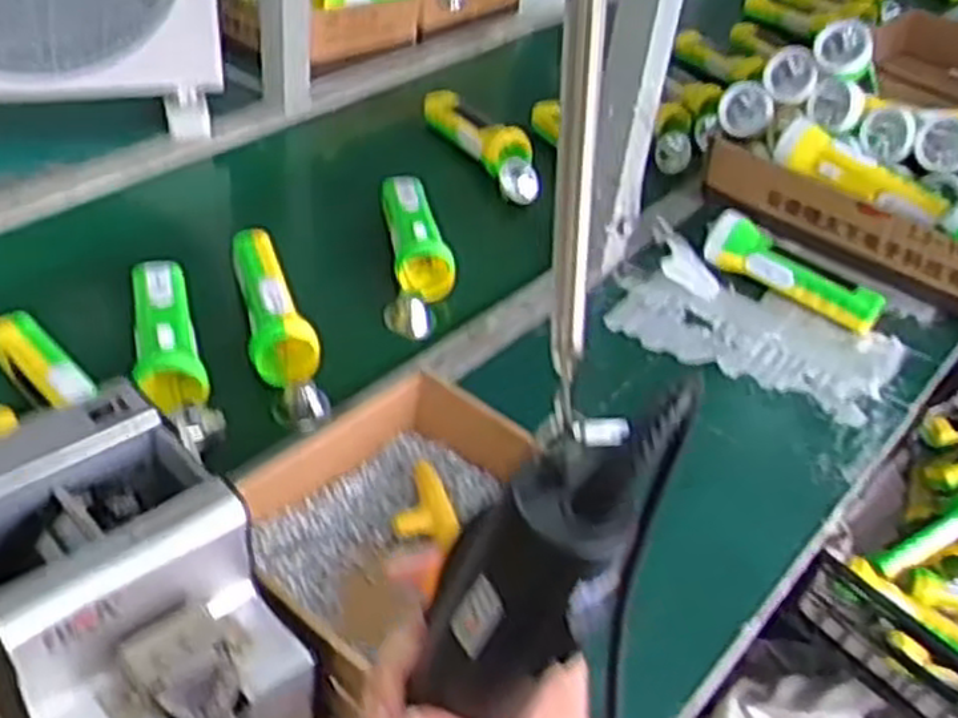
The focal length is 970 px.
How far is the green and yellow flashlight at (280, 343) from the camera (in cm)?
81.2
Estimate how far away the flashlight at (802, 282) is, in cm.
92.2
